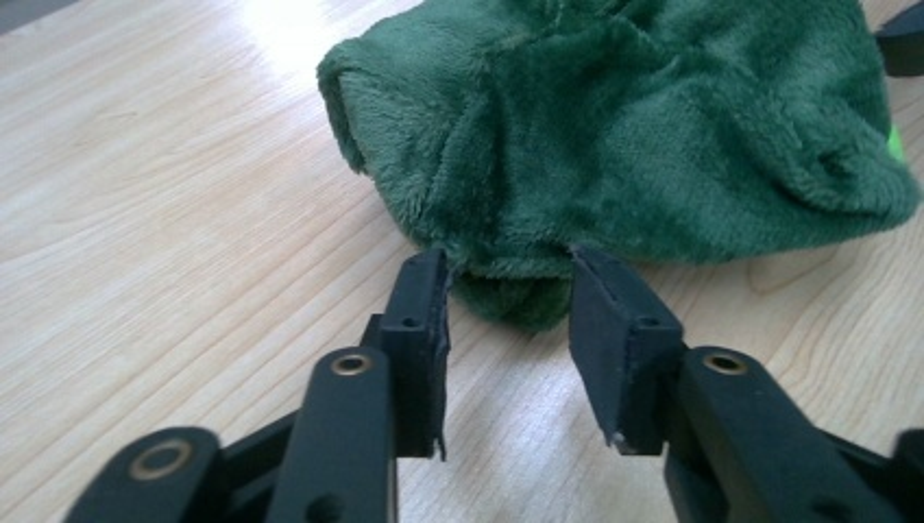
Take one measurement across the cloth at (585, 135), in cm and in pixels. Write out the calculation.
Actual size ≈ 13.7 cm
Edge pixels: (382, 195), (878, 50)
Apparent size = sqrt((878 - 382)^2 + (195 - 50)^2) = 517 px
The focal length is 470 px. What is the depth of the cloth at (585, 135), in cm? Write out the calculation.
Distance = focal length * actual size / apparent size = 470 * 13.7 / 517 = 12.5 cm
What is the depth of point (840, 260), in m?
0.14
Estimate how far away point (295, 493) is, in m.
0.05
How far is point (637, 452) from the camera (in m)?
0.08
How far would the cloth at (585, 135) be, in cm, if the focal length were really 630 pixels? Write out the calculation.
Distance = focal length * actual size / apparent size = 630 * 13.7 / 517 = 16.7 cm
